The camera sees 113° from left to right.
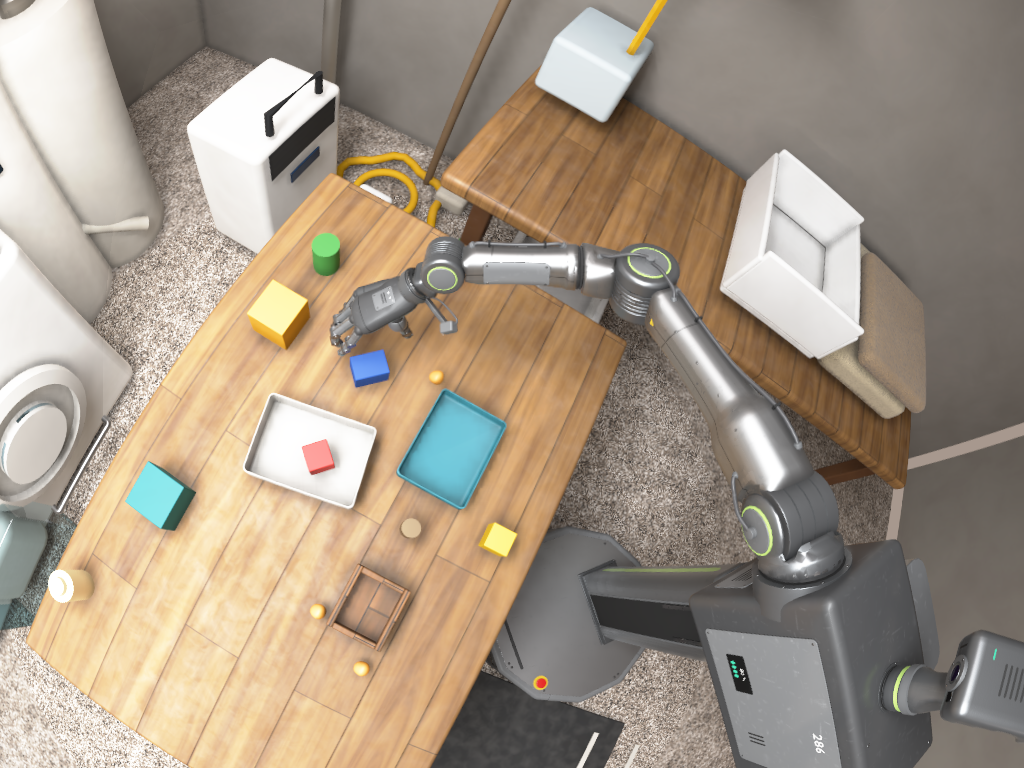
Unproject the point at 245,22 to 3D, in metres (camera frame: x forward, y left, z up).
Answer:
(1.895, 1.310, 1.778)

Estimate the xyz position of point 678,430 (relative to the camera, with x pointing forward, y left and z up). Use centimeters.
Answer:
(215.9, -71.6, -20.0)

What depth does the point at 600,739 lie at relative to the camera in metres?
1.63

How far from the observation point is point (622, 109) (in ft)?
5.18

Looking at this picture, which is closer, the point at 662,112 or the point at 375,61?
the point at 662,112

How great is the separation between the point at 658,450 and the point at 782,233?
1010mm

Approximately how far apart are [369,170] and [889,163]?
2.07 metres

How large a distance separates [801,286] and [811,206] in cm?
51.2

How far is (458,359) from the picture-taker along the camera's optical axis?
3.614ft

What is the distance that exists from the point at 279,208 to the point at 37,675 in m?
1.96

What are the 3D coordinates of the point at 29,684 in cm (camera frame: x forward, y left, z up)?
(107.6, 175.4, -109.2)

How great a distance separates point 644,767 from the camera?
1.65 m

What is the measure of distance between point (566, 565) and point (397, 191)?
1.66 metres

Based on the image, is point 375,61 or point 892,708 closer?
point 892,708

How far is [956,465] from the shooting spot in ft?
7.26

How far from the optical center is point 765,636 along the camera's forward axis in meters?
0.57

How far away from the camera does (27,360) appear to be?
3.155ft

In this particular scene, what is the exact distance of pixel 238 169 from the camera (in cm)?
137.2

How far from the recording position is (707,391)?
2.233ft

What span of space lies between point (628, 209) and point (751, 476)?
1.03m

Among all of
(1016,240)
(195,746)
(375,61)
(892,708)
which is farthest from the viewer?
(375,61)

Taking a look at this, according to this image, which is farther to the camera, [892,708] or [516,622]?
[516,622]

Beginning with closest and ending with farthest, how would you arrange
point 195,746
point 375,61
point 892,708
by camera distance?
point 892,708 < point 195,746 < point 375,61
